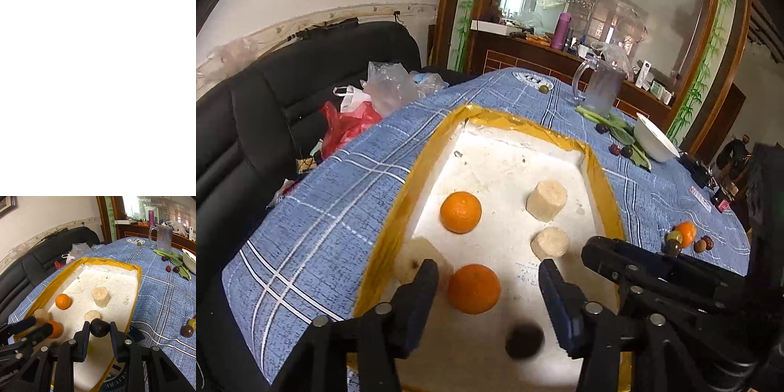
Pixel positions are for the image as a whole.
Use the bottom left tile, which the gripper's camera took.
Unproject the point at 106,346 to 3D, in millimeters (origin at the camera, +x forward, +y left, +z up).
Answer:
(131, -14, -85)

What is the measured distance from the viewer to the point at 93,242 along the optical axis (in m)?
1.136

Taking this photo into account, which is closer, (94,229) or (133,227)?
(133,227)

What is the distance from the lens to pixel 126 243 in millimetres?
453

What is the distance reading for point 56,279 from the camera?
21.7cm

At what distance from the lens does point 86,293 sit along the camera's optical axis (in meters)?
0.224

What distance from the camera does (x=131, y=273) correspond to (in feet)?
0.756

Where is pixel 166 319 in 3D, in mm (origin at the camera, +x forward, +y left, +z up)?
(141, -135, -47)

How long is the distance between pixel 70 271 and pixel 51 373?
0.809ft

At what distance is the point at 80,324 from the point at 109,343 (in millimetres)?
66

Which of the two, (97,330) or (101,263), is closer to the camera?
(97,330)

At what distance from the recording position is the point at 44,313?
0.164 meters

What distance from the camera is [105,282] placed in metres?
0.241

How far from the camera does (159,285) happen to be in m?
0.201

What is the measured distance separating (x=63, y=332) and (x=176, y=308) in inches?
9.74

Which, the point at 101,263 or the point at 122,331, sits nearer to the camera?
the point at 122,331

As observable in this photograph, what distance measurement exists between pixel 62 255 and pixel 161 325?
1.033 meters
